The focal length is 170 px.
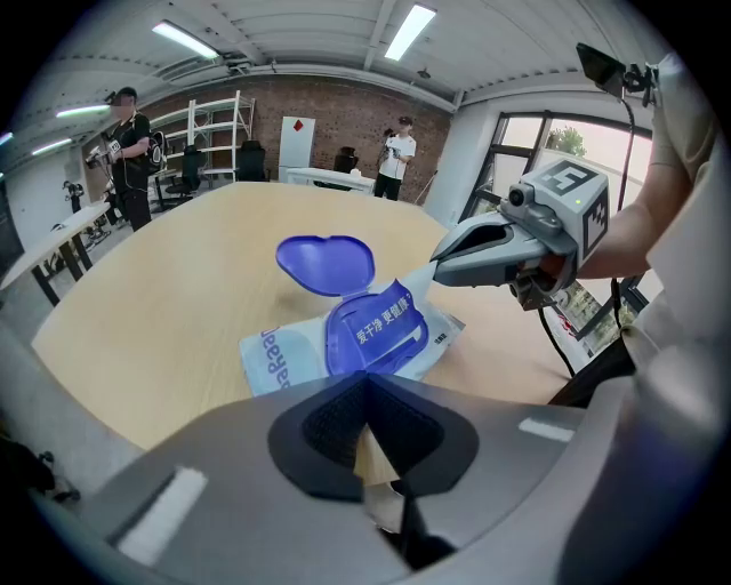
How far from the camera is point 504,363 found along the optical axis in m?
0.227

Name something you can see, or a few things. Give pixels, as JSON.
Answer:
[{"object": "pack", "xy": [273, 358]}]

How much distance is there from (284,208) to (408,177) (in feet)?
14.091

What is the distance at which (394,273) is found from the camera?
0.341 meters

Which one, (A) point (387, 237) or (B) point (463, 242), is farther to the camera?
(A) point (387, 237)

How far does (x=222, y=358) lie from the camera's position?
0.146 m

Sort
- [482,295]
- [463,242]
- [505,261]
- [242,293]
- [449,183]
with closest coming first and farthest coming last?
1. [505,261]
2. [463,242]
3. [242,293]
4. [482,295]
5. [449,183]

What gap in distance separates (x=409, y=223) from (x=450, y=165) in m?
3.868

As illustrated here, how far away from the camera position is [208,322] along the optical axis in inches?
6.67

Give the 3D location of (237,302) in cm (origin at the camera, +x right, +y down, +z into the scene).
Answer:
(-17.8, 1.6, 20.3)

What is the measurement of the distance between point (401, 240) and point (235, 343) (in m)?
0.458

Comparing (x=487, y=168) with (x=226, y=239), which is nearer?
(x=226, y=239)

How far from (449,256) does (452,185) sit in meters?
4.023

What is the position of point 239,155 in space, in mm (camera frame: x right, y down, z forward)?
(-2417, -2573, 2301)

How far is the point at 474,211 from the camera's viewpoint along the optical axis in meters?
3.052

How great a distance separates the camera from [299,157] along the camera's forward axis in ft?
8.557

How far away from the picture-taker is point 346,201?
2.255 ft

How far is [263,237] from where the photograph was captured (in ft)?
1.112
